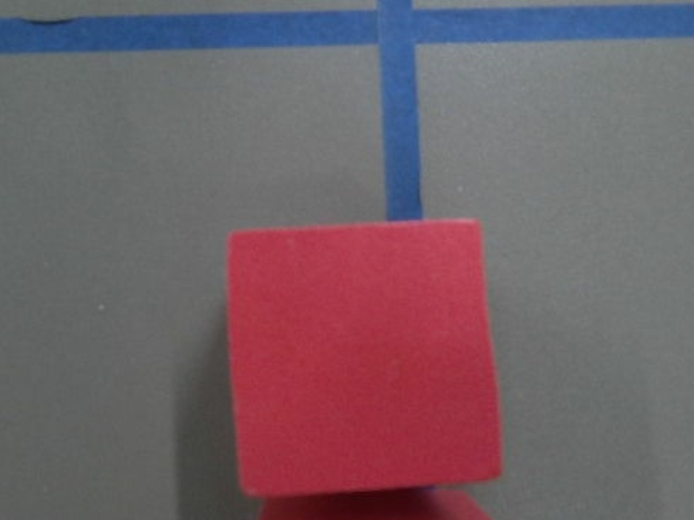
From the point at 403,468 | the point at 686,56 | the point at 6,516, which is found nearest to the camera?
the point at 403,468

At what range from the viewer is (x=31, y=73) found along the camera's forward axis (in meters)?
0.18

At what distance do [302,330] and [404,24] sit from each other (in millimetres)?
102

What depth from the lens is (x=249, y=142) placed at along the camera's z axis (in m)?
0.18

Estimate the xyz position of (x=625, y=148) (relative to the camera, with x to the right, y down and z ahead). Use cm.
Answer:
(7.7, -3.1, 18.5)

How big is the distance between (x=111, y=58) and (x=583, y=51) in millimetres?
131

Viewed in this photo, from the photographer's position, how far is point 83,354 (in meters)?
0.17

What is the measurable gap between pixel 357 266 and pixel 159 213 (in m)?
0.07

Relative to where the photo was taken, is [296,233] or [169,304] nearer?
[296,233]

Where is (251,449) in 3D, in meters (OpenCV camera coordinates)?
(-0.018, 0.036, 0.123)

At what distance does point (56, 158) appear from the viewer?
0.17m

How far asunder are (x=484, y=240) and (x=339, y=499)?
0.08 m

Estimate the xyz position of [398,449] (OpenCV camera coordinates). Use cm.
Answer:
(1.0, 3.6, 12.5)

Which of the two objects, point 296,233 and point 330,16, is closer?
point 296,233

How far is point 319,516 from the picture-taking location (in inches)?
5.29

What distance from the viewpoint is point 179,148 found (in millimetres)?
177

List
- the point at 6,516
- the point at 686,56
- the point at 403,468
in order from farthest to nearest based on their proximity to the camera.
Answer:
the point at 686,56 > the point at 6,516 > the point at 403,468

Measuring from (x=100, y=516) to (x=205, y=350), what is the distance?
0.05 metres

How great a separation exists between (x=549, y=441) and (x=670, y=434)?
1.29 inches

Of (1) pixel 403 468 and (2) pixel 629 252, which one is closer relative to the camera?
(1) pixel 403 468

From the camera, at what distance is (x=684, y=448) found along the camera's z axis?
179 mm

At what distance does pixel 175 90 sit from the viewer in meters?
0.18

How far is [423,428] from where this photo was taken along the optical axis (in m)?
0.12
